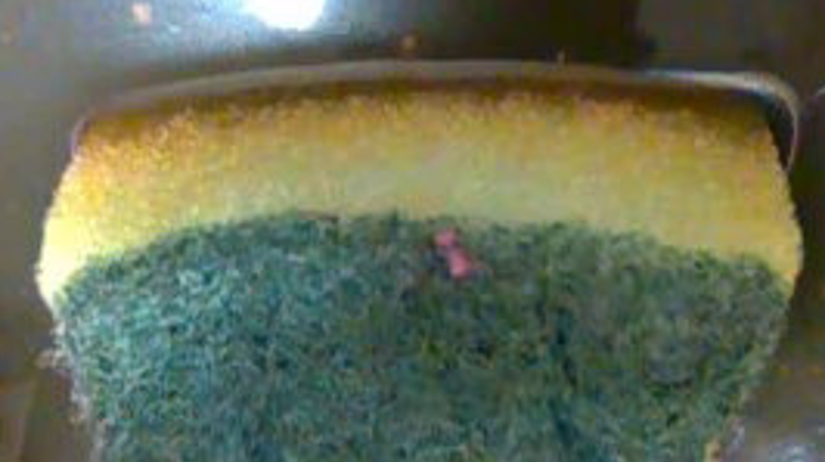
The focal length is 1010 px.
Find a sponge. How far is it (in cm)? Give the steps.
Position in the image: (420, 386)
Endpoints: (88, 426), (730, 426)
Size in pixels = 730 - 88 = 642 px
True size ≈ 5.0 cm
Distance from the camera = focal length × true size / size in pixels = 1010 × 5.0 / 642 = 7.9 cm
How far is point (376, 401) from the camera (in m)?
0.076
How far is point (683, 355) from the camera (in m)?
0.074
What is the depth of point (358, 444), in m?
0.077
